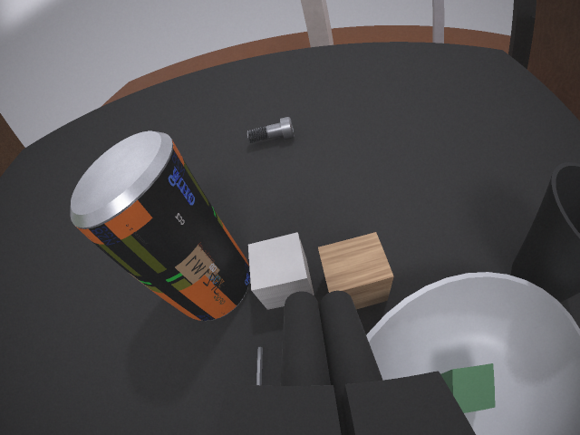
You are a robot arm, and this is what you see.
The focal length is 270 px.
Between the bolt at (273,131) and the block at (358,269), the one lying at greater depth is the bolt.
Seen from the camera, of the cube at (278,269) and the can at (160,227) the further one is the cube.
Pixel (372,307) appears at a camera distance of 6.6 inches.
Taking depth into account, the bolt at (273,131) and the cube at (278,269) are 7.1 inches apart.
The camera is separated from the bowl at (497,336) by 4.8 inches.
